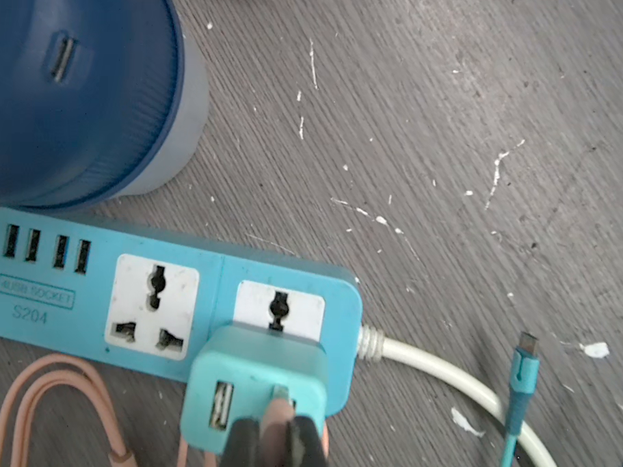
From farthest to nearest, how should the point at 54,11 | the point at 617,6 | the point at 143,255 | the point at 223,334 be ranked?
the point at 617,6
the point at 143,255
the point at 223,334
the point at 54,11

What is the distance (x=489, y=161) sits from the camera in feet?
0.657

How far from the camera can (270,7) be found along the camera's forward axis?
19.7cm

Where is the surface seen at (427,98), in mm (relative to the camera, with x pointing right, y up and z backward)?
(49, 55, -199)

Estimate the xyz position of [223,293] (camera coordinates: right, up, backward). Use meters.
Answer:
(-0.033, -0.020, -0.171)

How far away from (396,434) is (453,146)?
117 millimetres

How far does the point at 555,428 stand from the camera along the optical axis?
207mm

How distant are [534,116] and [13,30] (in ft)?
0.627

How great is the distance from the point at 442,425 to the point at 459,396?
0.013 metres

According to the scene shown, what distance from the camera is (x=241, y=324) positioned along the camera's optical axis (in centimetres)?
16.7

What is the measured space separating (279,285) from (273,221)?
38mm

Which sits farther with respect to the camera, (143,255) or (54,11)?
(143,255)

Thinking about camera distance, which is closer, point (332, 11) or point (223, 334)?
point (223, 334)

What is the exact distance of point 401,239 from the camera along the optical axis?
20.2 cm

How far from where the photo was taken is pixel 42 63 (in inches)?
3.57

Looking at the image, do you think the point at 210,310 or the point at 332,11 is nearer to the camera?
the point at 210,310

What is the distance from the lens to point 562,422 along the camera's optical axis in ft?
0.677

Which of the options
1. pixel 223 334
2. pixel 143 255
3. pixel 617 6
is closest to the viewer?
pixel 223 334

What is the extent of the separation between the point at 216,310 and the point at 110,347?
0.148 ft

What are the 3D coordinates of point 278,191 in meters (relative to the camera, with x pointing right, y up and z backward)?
(-0.015, 0.018, -0.202)

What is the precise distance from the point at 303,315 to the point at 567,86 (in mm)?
141

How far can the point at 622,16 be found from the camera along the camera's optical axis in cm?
19.6

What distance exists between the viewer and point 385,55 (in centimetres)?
19.8
